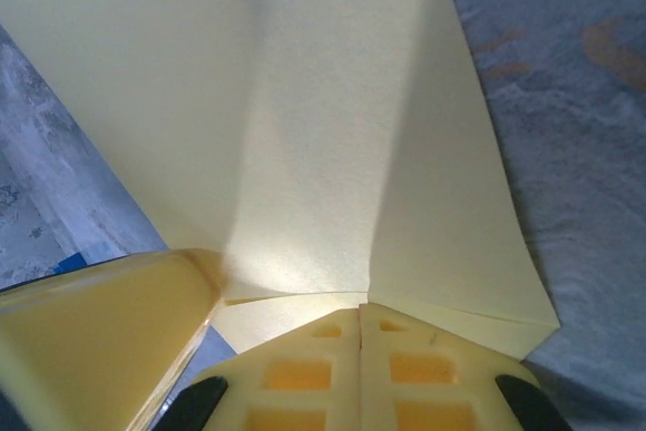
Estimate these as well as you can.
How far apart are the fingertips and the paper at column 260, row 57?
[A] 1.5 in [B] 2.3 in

B

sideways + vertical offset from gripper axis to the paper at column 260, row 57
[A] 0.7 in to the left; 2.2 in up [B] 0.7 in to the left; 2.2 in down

A

